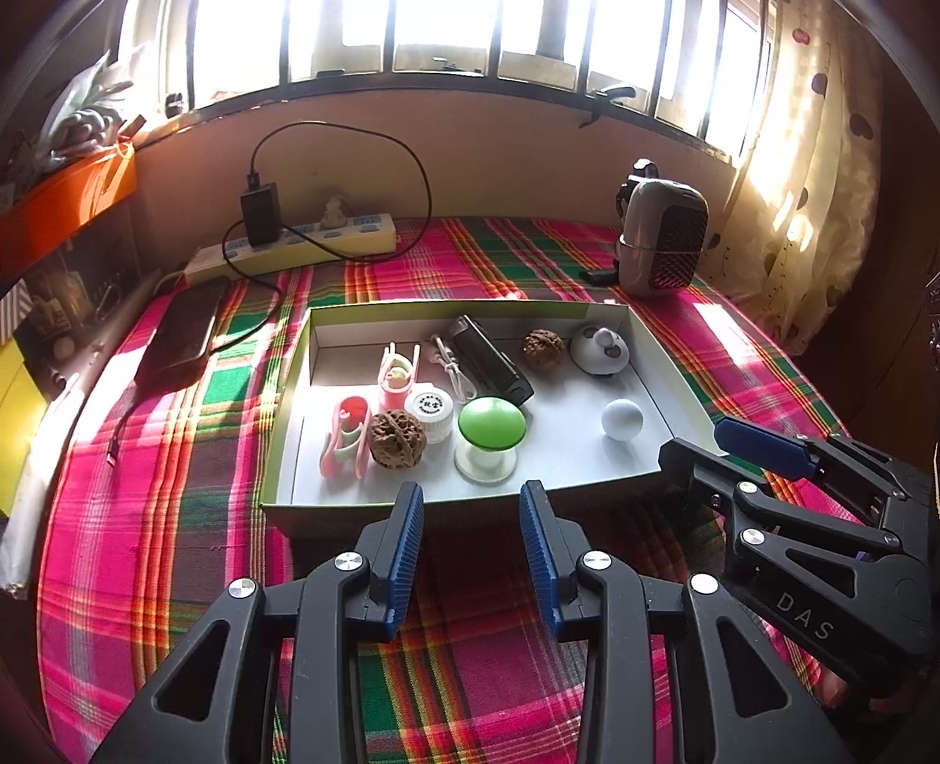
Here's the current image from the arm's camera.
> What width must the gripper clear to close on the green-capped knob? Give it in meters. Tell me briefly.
0.033 m wide.
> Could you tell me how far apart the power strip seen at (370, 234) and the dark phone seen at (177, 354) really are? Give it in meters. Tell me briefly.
Estimated: 0.232 m.
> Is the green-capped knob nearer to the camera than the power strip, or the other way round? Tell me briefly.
The green-capped knob, I think.
